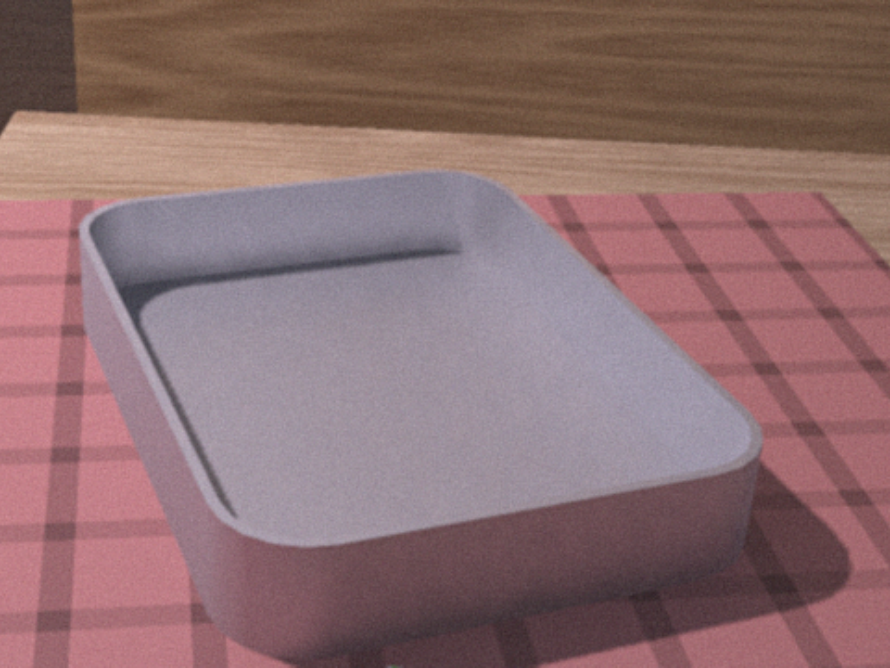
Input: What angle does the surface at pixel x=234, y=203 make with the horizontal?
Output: 90°.
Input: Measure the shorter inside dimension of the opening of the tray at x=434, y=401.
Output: 6.9 in.
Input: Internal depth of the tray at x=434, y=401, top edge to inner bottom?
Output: 1.4 in.
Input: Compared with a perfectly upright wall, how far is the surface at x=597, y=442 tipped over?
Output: 90°.
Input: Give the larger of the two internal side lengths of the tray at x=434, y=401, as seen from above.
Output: 9.4 in.
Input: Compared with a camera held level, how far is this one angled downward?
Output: 28°.
